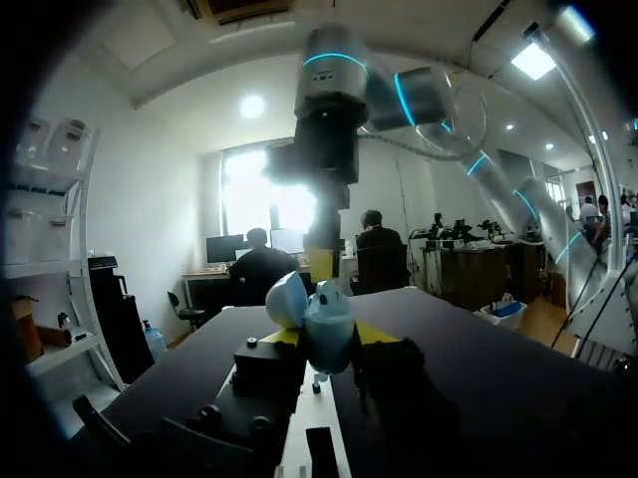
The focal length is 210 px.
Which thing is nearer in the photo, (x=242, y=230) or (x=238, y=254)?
(x=238, y=254)

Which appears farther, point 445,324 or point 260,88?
point 260,88

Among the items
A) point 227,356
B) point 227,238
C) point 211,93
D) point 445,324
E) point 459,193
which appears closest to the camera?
point 227,356

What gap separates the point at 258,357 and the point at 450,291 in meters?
2.16

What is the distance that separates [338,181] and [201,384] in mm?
350

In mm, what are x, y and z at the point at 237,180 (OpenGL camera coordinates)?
(-1352, 940, -2830)

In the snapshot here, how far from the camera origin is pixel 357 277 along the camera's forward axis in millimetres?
1915

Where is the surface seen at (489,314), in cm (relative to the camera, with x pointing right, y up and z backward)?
(113.8, -49.8, -109.2)

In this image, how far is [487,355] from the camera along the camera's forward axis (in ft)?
0.72

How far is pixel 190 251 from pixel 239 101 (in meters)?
1.97

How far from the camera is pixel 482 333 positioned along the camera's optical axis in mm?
285

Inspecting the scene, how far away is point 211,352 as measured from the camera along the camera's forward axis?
1.118 feet

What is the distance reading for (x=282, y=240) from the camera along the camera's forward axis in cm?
242.9

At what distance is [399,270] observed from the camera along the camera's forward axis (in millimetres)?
1679

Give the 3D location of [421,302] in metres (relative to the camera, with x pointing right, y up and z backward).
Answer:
(0.262, -0.165, -0.536)

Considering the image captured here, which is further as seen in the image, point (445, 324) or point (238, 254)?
point (238, 254)

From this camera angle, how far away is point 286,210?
112.47 inches

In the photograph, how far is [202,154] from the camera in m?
2.67

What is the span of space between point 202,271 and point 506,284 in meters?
3.14

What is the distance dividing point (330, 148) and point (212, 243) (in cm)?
262.8

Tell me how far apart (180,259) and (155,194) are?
0.86m

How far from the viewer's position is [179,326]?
1868 millimetres

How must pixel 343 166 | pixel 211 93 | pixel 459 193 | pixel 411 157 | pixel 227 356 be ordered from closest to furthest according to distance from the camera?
pixel 343 166 → pixel 227 356 → pixel 211 93 → pixel 459 193 → pixel 411 157
